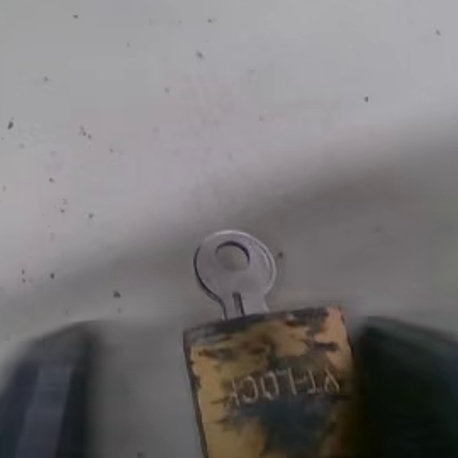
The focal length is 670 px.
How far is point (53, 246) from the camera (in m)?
0.109
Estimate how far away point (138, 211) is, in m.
0.112
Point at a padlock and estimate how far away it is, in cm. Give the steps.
Position in the image: (270, 374)
Edge pixels: (202, 438), (357, 408)
Size in pixels = √((357 - 202)² + (438 - 408)²) = 158 px
Physical size ≈ 2.2 cm
Distance = focal length × physical size / size in pixels = 670 × 2.2 / 158 = 9.3 cm
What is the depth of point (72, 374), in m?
0.091
